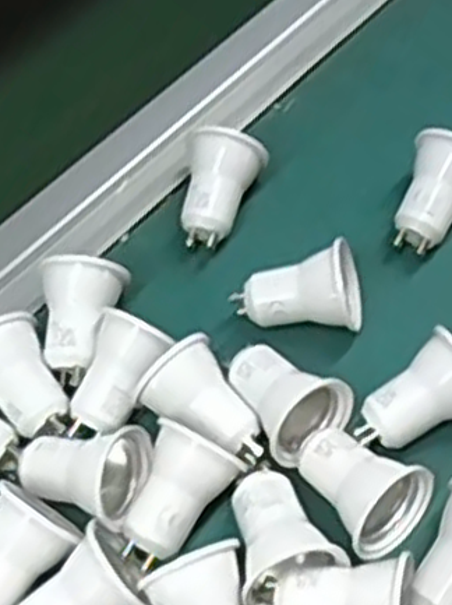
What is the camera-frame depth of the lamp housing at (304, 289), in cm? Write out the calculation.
Opposite edges: (229, 299), (362, 299)
Real span across the line of sight ≈ 5.0 cm
Apparent span = 362 − 229 = 133 px
Focal length ≈ 940 px
Distance = focal length × real span ÷ apparent span = 940 × 5.0 ÷ 133 = 35.3 cm
